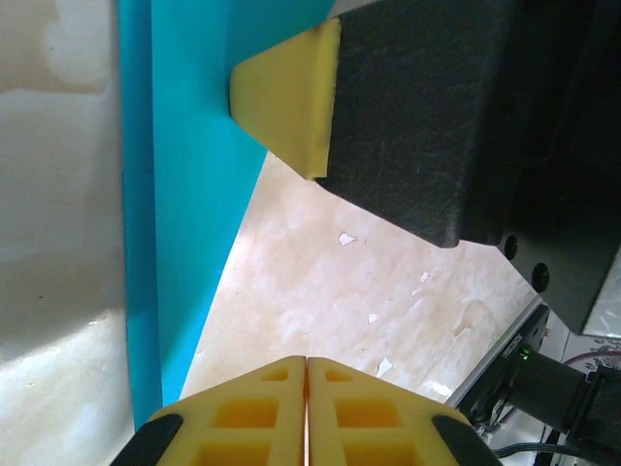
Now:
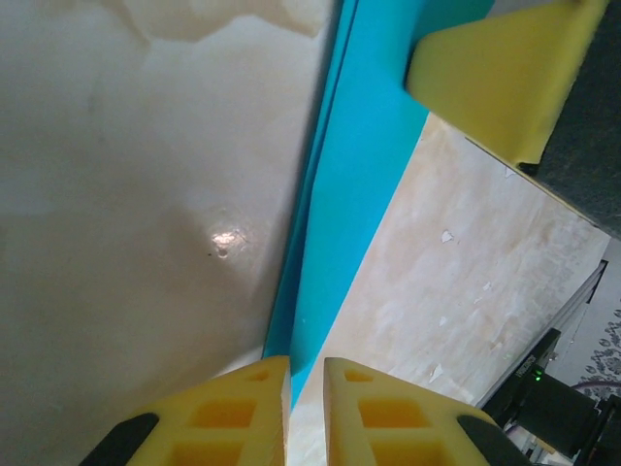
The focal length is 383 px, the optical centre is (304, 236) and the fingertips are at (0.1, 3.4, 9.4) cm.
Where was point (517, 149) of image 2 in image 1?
[306, 165]
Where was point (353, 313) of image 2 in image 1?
[243, 325]
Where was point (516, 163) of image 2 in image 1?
[311, 178]
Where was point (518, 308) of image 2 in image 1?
[480, 291]
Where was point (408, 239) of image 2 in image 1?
[293, 248]
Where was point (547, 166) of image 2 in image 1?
[335, 178]
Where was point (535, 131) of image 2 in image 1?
[315, 148]
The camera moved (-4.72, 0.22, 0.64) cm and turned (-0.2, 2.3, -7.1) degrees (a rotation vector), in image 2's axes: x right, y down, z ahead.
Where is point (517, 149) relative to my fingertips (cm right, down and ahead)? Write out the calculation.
Match in image 1: (306, 165)
Lens distortion: small
With the camera's turn undone = (306, 165) rotated by (0.2, -2.3, 7.1) degrees = (300, 163)
Parallax in x = 300 - 517 = -217 px
Pixels from centre = 300 - 304 = -4 px
Depth = (focal length · move right - pixels from centre · move ahead) / parallax = (383 · (-4.72) - (-4) · 0.64) / (-217) = (-1807.76 - (-2.56)) / (-217) = -1805.2 / (-217) = 8.3 cm
Right of the camera = (x - centre x) · depth / focal length = (517 - 304) · 8.3 / 383 = 4.6 cm
Down from the camera = (y - centre y) · depth / focal length = (149 - 236) · 8.3 / 383 = -1.9 cm
From the fingertips = (right, down, depth) - fingertips = (4.6, -1.9, 8.3) - (0.1, 3.4, 9.4) = (4.5, -5.3, -1.1) cm
Would closing now pinch that exact spot? no
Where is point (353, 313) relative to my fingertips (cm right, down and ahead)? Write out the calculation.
Match in image 1: (243, 325)
Lens distortion: small
With the camera's turn undone = (243, 325) rotated by (0.2, -2.3, 7.1) degrees = (217, 315)
Parallax in x = 217 - 353 = -136 px
Pixels from centre = 217 - 304 = -87 px
Depth = (focal length · move right - pixels from centre · move ahead) / parallax = (383 · (-4.72) - (-87) · 0.64) / (-136) = (-1807.76 - (-55.68)) / (-136) = -1752.08 / (-136) = 12.9 cm
Right of the camera = (x - centre x) · depth / focal length = (353 - 304) · 12.9 / 383 = 1.7 cm
Down from the camera = (y - centre y) · depth / focal length = (313 - 236) · 12.9 / 383 = 2.6 cm
From the fingertips = (right, down, depth) - fingertips = (1.7, 2.6, 12.9) - (0.1, 3.4, 9.4) = (1.6, -0.8, 3.5) cm
Would closing now pinch that exact spot? no
